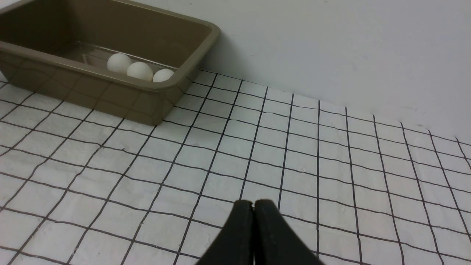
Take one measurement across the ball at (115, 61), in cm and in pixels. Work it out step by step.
Actual size ≈ 3.5 cm
Edge pixels: (107, 60), (129, 65)
Size in the image = √((129 − 107)² + (65 − 60)²) = 23 px
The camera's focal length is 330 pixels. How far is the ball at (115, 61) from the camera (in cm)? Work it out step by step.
Depth = focal length × actual size / size in the image = 330 × 3.5 / 23 = 50.2 cm
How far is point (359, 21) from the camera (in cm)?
50.0
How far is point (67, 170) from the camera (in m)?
0.397
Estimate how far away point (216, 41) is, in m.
0.582
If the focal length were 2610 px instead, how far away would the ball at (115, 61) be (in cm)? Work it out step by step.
Depth = focal length × actual size / size in the image = 2610 × 3.5 / 23 = 397.2 cm
